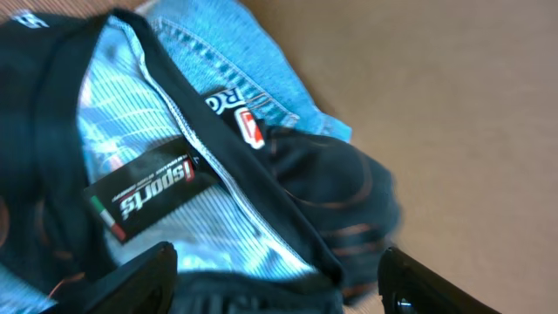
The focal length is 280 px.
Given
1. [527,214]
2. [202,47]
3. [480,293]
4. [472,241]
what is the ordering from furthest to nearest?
[480,293]
[472,241]
[527,214]
[202,47]

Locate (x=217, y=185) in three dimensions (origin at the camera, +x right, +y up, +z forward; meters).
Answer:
(-0.032, -0.014, 0.144)

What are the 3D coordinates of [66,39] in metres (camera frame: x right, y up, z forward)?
(-0.104, 0.058, 0.137)

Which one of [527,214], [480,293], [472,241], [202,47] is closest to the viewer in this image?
[202,47]

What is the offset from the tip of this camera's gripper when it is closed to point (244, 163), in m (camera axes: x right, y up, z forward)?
(-0.017, 0.031, 0.048)

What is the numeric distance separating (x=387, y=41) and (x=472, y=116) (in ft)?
0.290

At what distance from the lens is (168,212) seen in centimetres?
13.6

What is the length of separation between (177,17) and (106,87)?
68 mm

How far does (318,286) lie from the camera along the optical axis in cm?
15.7

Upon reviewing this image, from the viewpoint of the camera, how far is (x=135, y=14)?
0.162 m

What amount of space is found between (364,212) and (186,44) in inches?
5.56

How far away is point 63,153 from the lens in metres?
0.122

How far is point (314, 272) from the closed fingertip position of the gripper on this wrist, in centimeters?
6.6

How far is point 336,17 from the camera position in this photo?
0.236m

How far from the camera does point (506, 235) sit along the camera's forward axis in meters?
0.277

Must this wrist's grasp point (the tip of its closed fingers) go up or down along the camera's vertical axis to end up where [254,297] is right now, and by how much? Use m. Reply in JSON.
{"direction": "down", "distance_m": 0.046}

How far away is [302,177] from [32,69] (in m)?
0.133

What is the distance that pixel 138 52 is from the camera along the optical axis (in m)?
0.156

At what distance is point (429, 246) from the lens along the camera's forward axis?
1.228ft

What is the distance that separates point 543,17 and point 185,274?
24.0 cm

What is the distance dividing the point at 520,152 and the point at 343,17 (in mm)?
172

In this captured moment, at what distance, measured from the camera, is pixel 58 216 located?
12.5cm

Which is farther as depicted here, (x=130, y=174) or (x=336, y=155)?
(x=336, y=155)

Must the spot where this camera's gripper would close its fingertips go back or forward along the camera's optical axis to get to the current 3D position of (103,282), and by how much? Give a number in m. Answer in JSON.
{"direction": "back", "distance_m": 0.031}

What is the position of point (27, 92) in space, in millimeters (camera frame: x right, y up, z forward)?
(-108, 28, 120)

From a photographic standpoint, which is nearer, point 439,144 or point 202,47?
point 202,47

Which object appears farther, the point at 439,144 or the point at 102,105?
the point at 439,144
